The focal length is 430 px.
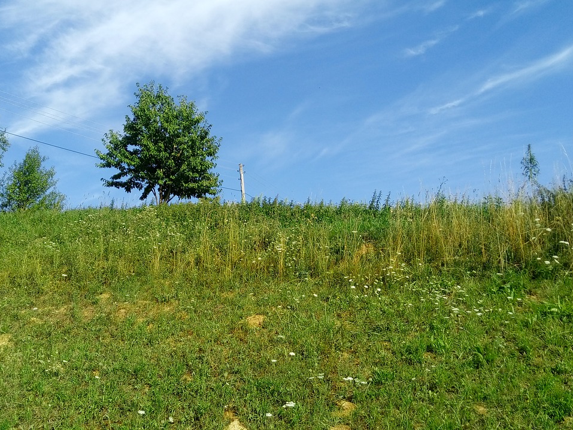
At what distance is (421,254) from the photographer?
7993 mm

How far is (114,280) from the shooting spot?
25.3 feet

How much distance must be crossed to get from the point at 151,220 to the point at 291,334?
20.4ft

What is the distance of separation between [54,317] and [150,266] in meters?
2.05

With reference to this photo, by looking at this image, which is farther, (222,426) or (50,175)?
(50,175)

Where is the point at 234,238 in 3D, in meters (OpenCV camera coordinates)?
(-1.08, 0.47, 8.83)

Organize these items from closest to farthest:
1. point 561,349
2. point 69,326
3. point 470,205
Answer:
point 561,349 < point 69,326 < point 470,205

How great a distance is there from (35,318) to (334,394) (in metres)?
4.80

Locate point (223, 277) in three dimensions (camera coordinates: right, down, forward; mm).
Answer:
(-1155, 1131, 7762)

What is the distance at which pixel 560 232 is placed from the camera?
7.82 metres

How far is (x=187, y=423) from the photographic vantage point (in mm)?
4242

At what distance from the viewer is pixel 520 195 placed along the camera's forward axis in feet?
27.8

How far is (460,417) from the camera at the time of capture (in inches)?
163

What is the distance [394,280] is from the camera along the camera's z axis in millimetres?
7317

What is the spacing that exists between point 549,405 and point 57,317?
21.2 feet

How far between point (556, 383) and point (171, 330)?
454 cm

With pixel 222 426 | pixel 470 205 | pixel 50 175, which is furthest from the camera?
pixel 50 175

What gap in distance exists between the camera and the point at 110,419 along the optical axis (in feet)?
14.0

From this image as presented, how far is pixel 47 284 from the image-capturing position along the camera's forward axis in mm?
7485

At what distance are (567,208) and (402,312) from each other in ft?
13.4

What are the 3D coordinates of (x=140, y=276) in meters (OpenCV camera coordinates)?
(-2.73, 1.16, 7.90)

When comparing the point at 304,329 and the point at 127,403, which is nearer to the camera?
the point at 127,403
